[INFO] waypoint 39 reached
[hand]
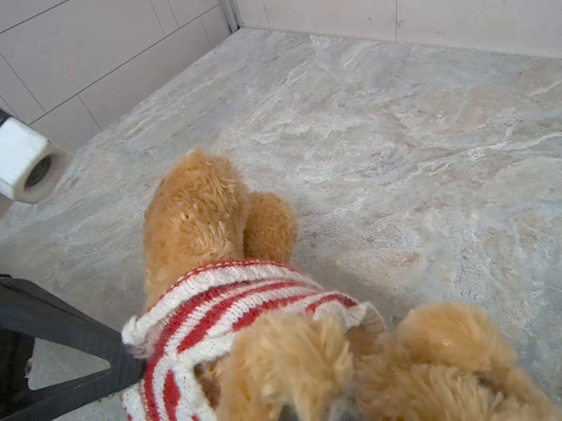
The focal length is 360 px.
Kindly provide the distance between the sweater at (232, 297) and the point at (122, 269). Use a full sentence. As the crow flies, the sweater at (232, 297) to the point at (122, 269) is 30.7 centimetres.
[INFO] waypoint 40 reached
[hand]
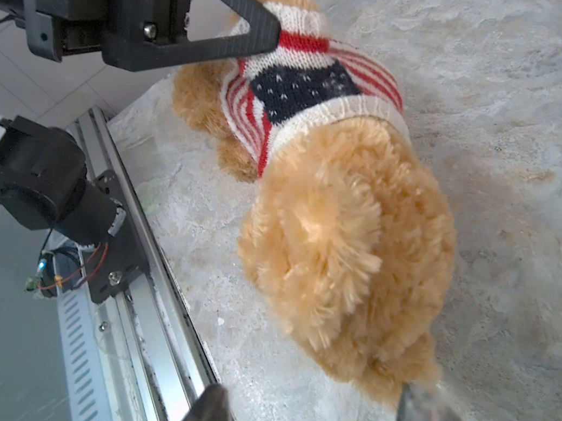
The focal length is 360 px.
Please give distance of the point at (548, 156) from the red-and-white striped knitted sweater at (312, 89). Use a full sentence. A straight line from the point at (548, 156) to the red-and-white striped knitted sweater at (312, 89) would be 25.2 centimetres long.
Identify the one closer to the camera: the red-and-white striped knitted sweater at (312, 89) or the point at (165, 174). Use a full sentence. Comparing the red-and-white striped knitted sweater at (312, 89) and the point at (165, 174), the smaller distance from the camera belongs to the red-and-white striped knitted sweater at (312, 89).
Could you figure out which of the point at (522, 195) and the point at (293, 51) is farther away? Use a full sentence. Comparing the point at (522, 195) with the point at (293, 51), the object at greater depth is the point at (522, 195).
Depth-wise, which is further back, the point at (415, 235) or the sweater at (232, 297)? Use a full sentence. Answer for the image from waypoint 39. Between the point at (415, 235) and the sweater at (232, 297), the greater distance from the camera belongs to the point at (415, 235).
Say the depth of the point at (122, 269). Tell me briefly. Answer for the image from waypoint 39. The depth of the point at (122, 269) is 42.7 centimetres.
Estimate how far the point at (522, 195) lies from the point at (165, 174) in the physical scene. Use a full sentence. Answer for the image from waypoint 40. The real-world distance between the point at (165, 174) and the point at (522, 195) is approximately 42.5 centimetres.
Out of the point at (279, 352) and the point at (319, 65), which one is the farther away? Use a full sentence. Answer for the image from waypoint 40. In terms of distance to the camera, between the point at (279, 352) and the point at (319, 65) the larger belongs to the point at (279, 352).
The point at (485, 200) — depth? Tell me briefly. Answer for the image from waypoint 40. The scene depth at the point at (485, 200) is 30.6 centimetres.
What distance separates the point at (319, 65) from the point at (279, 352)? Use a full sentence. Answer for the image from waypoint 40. The 3D distance between the point at (319, 65) and the point at (279, 352) comes to 22.9 centimetres.
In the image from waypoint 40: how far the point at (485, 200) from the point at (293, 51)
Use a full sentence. distance from the point at (485, 200) to the point at (293, 51) is roughly 22.1 centimetres
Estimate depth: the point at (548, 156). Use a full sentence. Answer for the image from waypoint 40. The photo places the point at (548, 156) at a depth of 30.1 centimetres.
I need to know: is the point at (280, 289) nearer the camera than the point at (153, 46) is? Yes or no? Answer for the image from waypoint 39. yes
